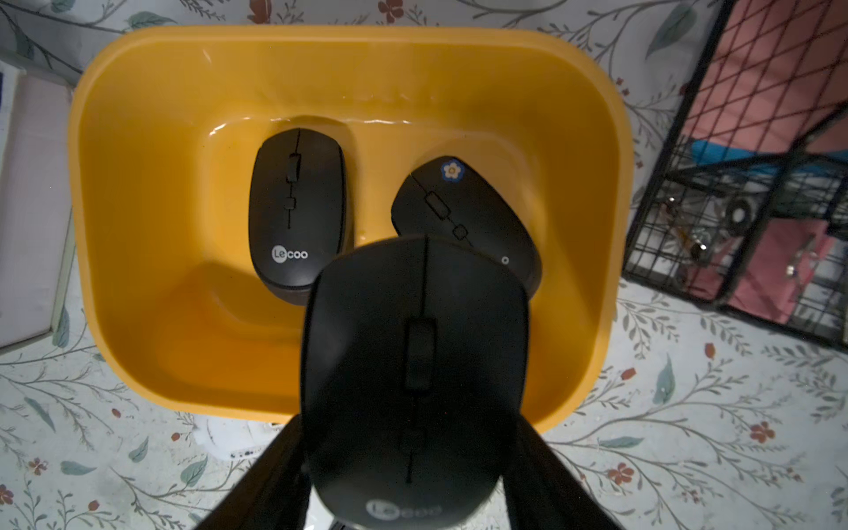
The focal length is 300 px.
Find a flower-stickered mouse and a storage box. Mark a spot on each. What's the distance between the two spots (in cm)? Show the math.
Flower-stickered mouse: pixel (459, 211), depth ≈ 16.1 cm
Storage box: pixel (138, 183), depth ≈ 15.5 cm
Gap in the image plane ≈ 16.9 cm
Depth gap = 16.1 - 15.5 = 0.6 cm
Distance = sqrt(gap in the image plane^2 + depth gap^2) = sqrt(16.9^2 + 0.6^2) = 16.9 cm
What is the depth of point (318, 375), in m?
0.071
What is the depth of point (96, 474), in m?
0.238
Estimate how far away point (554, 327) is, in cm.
16.2
